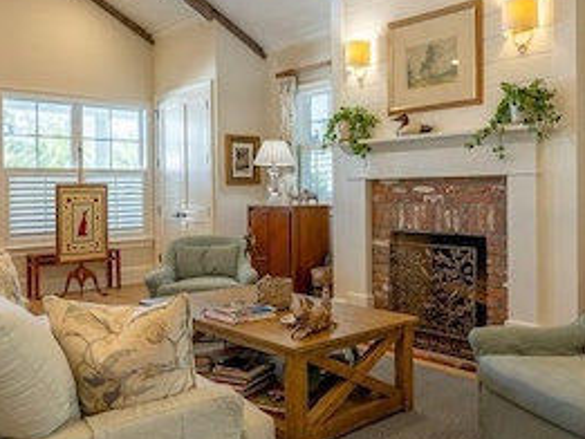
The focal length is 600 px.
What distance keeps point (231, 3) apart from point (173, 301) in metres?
5.07

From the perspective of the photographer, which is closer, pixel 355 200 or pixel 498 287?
pixel 498 287

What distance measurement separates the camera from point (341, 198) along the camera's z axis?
17.0ft

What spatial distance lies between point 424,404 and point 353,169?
2.22 m

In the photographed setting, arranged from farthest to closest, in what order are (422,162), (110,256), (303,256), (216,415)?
1. (110,256)
2. (303,256)
3. (422,162)
4. (216,415)

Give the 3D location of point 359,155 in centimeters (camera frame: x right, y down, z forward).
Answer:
(57, -54, 495)

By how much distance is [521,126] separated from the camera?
386 cm

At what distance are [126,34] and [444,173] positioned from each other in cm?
478

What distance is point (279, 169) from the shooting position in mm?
6784

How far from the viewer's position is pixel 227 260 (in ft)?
17.5

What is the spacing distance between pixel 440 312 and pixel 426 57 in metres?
1.95

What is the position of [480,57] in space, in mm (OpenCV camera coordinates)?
(1340, -1158, 4159)

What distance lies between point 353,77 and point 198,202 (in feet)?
9.21

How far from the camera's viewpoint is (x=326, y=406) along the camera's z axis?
295cm

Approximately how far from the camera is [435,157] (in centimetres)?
447

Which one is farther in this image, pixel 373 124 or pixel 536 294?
pixel 373 124

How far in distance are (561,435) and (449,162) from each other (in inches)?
94.5

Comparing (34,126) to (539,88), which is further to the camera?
(34,126)

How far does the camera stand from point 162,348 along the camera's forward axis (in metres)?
1.90

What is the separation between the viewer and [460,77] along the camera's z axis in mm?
4256

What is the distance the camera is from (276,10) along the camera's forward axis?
20.2 ft

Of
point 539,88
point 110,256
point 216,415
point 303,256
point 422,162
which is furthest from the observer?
point 110,256

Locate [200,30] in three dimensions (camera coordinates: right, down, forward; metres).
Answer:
(-1.05, -2.20, 6.81)
